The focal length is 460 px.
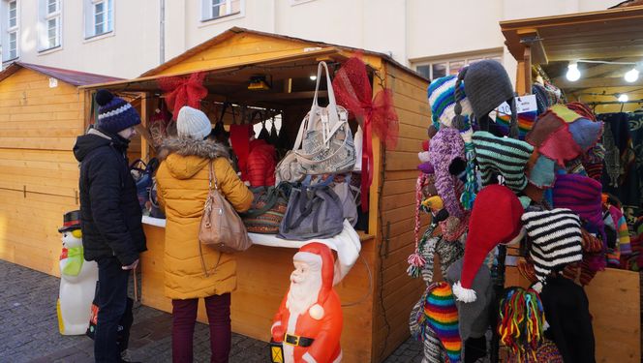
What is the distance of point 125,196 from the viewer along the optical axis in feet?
10.5

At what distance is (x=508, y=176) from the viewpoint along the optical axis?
2049 mm

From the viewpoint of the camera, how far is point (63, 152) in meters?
5.67

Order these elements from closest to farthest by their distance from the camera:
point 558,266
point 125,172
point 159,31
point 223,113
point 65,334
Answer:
1. point 558,266
2. point 125,172
3. point 65,334
4. point 223,113
5. point 159,31

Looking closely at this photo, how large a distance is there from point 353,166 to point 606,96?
4429 mm

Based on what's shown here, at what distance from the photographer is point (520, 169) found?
202cm

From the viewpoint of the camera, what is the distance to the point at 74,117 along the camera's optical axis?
5484 millimetres

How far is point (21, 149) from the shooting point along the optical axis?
6.29 meters

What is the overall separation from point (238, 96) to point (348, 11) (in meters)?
3.49

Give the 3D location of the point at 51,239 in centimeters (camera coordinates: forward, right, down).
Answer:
(595, -351, 76)

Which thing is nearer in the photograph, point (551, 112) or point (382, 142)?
point (551, 112)

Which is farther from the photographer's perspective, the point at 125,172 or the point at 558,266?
the point at 125,172

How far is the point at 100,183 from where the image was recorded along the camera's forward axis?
9.89 feet

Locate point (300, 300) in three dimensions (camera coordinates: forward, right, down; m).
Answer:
(2.43, -0.11, 0.63)

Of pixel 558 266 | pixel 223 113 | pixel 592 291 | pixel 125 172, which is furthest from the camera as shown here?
pixel 223 113

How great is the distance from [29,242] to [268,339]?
4289 millimetres

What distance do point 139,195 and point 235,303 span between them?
1.35 meters

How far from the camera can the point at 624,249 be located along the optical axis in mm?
3033

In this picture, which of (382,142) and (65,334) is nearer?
(382,142)

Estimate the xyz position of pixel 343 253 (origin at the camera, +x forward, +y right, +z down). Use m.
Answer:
(2.78, 0.13, 0.44)

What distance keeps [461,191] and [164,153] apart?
1928mm

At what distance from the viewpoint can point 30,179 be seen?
20.1 feet

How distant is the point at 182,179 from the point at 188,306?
837 mm
